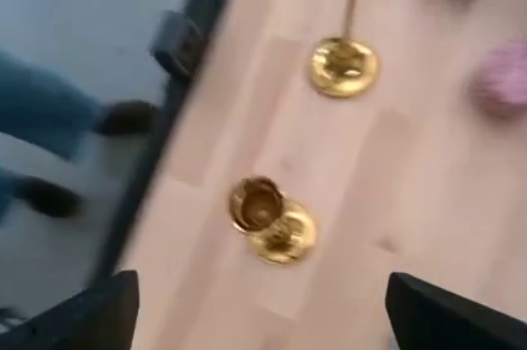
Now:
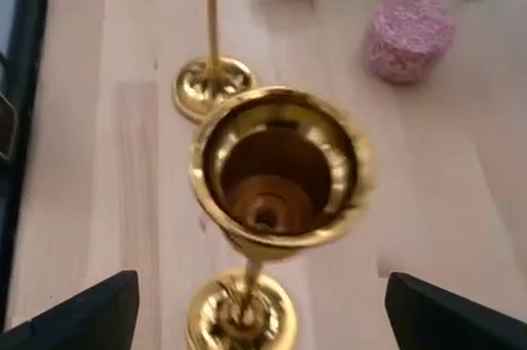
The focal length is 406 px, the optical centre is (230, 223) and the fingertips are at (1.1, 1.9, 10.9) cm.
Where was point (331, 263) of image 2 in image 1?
[351, 224]
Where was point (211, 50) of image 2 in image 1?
[343, 34]
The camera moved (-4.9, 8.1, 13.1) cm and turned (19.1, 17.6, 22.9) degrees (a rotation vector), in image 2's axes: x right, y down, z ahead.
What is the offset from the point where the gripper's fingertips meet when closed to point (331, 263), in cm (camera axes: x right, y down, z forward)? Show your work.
Same point in image 1: (351, 224)
Lens distortion: small
Without the rotation = (351, 224) rotated by (-19.1, -17.6, -22.9) degrees = (245, 335)
Parallax in x = 245 − 331 = -86 px
Pixels from centre = 245 − 230 = 15 px
Depth = (focal length × move right − pixels from centre × move ahead) / parallax = (406 × (-4.9) − 15 × 13.1) / (-86) = (-1989.4 − 196.5) / (-86) = -2185.9 / (-86) = 25.4 cm
Right of the camera = (x − centre x) × depth / focal length = (331 − 230) × 25.4 / 406 = 6.3 cm
Down from the camera = (y − centre y) × depth / focal length = (263 − 223) × 25.4 / 406 = 2.5 cm
From the fingertips = (right, down, depth) − fingertips = (6.3, 2.5, 25.4) − (1.1, 1.9, 10.9) = (5.2, 0.6, 14.5) cm
Would the fingertips close on that exact spot? no
